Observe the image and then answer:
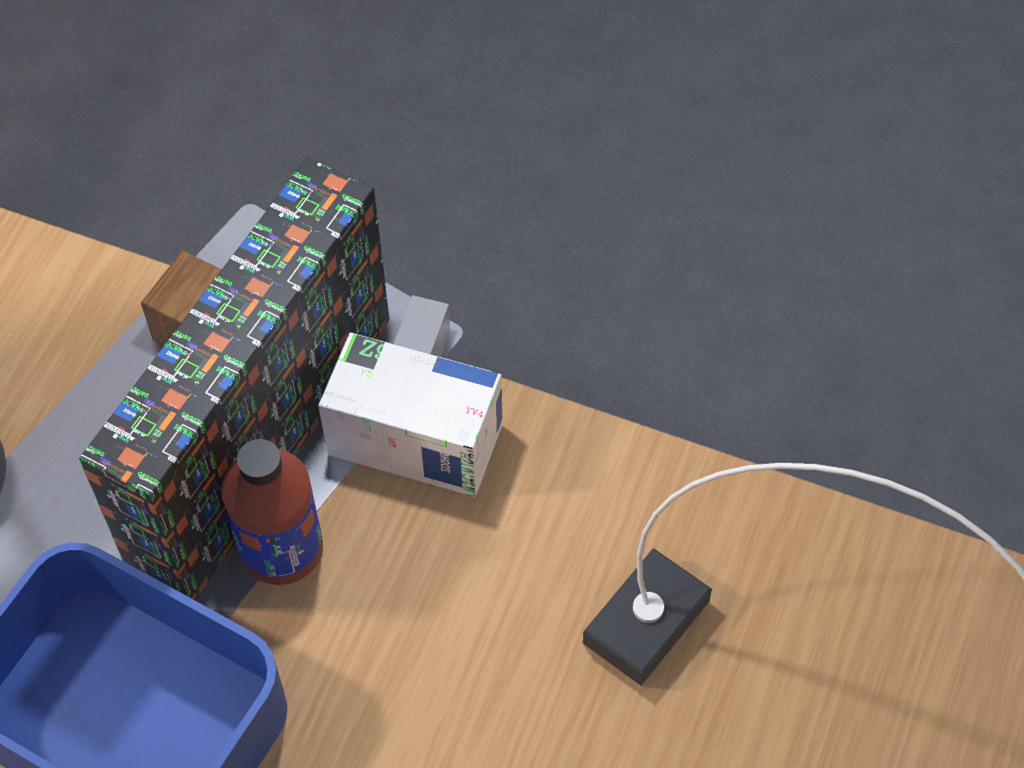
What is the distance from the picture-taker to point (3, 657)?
4.547ft

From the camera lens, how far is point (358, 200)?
4.594 feet

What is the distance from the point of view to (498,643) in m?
1.42

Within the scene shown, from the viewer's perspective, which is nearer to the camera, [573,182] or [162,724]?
[162,724]

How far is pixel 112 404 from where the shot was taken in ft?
5.00

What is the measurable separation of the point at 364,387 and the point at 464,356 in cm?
108.8

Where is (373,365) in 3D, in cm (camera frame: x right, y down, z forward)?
(-10.5, -1.4, 144.9)

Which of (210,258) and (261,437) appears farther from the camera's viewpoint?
(210,258)

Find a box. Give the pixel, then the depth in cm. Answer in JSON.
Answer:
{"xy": [412, 414], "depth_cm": 142.7}

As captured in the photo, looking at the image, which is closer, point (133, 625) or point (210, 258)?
point (133, 625)

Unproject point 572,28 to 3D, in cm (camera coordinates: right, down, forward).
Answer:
(8.9, -52.2, 281.0)

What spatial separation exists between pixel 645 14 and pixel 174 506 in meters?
1.68

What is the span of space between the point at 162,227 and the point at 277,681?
139.9 cm

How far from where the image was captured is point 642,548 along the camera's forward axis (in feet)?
4.50

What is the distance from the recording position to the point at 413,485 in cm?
148.8

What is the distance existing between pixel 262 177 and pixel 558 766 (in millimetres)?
1472

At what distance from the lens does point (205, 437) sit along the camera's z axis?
132.2cm

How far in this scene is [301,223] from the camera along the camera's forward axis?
1.39 metres
